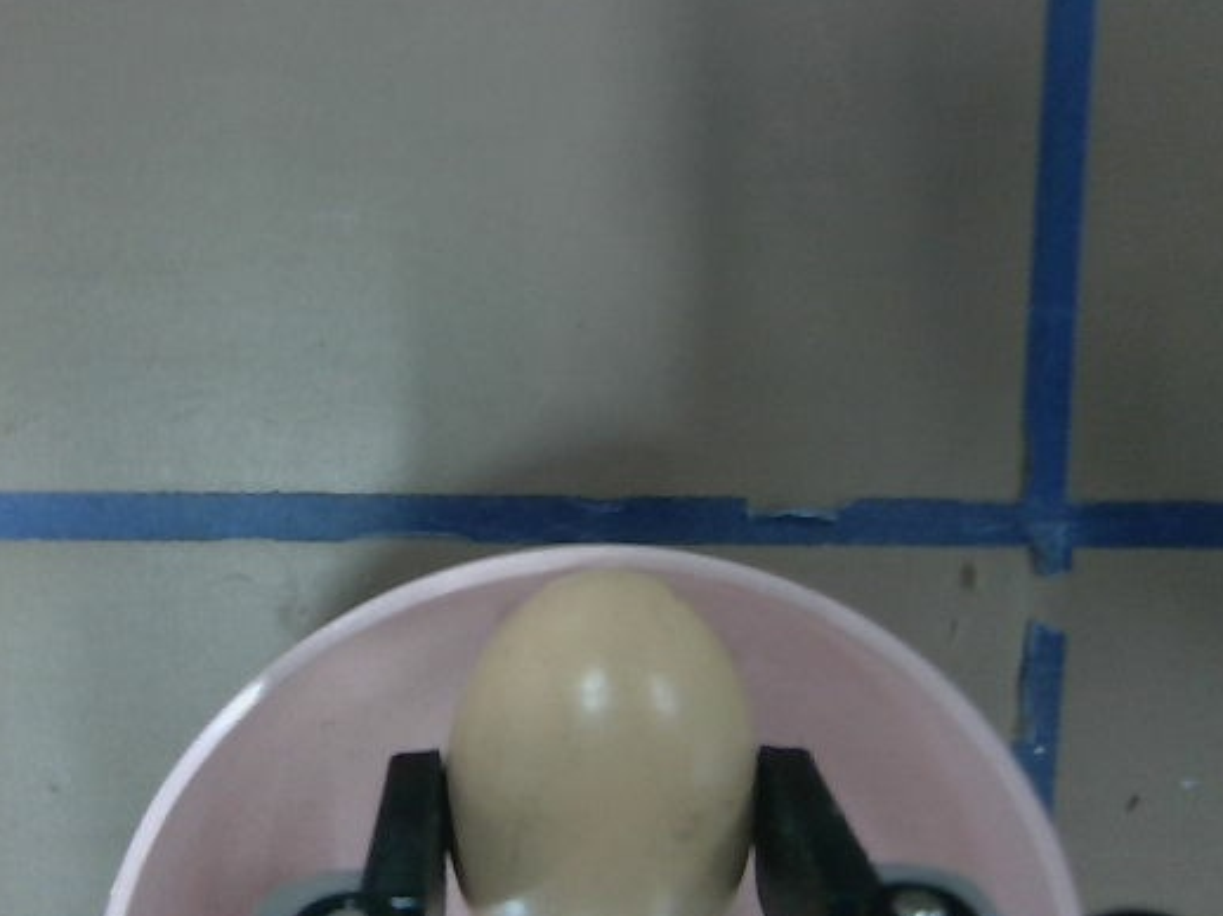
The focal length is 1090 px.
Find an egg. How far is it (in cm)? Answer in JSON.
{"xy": [603, 747], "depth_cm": 13.4}
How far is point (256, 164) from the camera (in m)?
0.216
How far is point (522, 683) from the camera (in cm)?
13.9
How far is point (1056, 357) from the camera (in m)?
0.223
